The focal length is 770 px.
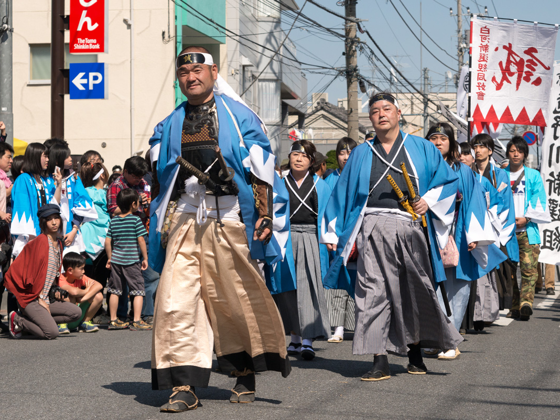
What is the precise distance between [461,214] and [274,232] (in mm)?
2810

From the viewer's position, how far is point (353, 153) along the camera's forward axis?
5871 millimetres

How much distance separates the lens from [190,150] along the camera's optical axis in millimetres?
4589

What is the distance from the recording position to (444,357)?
6.45 metres

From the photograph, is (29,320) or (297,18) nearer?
(29,320)

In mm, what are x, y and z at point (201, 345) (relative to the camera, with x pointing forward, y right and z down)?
(4441, -454, 787)

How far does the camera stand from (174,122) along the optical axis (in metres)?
4.66

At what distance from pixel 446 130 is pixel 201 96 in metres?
3.22

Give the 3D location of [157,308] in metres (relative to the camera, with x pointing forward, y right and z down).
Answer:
(4.39, -0.70, 0.56)

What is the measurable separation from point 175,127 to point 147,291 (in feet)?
15.2

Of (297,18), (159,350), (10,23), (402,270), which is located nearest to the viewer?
(159,350)

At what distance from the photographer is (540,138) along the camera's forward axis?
13.7 m

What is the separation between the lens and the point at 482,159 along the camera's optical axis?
28.0 feet

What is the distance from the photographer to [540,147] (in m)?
13.1

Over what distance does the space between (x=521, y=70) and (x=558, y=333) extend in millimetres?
5026

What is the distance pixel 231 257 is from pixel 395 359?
2567 mm

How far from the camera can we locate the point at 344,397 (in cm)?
477

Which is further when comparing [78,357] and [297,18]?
[297,18]

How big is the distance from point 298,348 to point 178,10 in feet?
57.3

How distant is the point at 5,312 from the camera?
32.8 ft

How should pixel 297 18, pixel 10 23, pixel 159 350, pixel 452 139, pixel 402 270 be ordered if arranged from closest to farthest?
pixel 159 350
pixel 402 270
pixel 452 139
pixel 10 23
pixel 297 18

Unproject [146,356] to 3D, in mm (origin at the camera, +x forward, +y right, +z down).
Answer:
(6491, -1134, 1239)

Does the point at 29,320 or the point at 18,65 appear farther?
the point at 18,65
